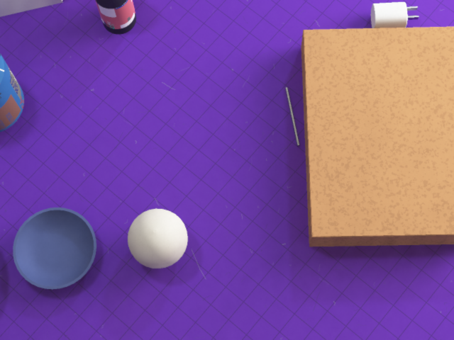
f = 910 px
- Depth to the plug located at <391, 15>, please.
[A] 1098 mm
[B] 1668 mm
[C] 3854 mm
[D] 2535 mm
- A
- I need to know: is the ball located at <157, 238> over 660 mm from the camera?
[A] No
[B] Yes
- B
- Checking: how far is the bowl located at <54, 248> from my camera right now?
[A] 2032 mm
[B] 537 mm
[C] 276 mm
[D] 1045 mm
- D
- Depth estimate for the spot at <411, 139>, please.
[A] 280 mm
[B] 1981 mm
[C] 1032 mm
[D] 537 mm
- C
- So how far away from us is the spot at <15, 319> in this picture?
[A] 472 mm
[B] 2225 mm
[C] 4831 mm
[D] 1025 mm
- D
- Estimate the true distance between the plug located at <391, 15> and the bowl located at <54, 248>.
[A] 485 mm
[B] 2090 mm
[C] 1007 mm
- A
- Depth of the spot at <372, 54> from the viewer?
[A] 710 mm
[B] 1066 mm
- B
